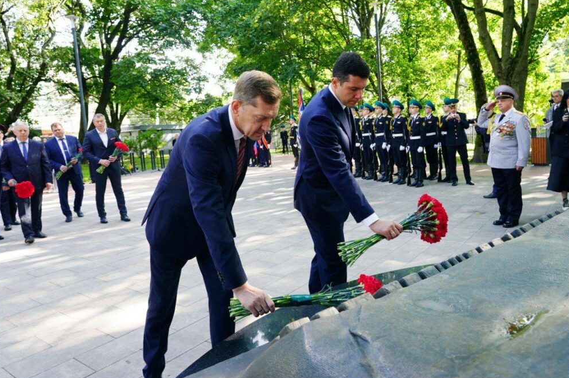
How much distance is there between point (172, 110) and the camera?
3830cm

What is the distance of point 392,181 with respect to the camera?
518 inches

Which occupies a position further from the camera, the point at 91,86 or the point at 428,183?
the point at 91,86

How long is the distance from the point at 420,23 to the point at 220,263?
25.5 m

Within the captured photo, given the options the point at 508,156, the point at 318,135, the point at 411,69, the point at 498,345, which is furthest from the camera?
the point at 411,69

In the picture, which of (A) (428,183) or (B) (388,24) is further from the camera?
(B) (388,24)

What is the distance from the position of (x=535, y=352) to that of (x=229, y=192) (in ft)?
6.51

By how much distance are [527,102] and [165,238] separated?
2893 cm

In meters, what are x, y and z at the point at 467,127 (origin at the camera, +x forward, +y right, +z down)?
(11.96, 4.80, -1.61)

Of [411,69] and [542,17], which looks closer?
[542,17]

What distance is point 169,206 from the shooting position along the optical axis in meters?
2.65

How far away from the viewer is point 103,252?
6853mm

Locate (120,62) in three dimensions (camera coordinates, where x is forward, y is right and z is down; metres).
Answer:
(22.33, -8.07, -6.23)

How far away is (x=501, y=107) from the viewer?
24.2 ft

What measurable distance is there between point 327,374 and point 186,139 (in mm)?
1748

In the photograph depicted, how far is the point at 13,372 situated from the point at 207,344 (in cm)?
142

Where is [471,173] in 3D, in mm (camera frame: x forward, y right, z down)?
(13702, 5622, -482)

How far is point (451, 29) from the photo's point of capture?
25.3m

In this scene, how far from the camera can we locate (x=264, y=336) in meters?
2.23

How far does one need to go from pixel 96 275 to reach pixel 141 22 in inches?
836

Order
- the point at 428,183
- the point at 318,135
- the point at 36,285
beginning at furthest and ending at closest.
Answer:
the point at 428,183
the point at 36,285
the point at 318,135

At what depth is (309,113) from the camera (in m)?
3.18

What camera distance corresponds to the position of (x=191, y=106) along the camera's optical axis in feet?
85.1
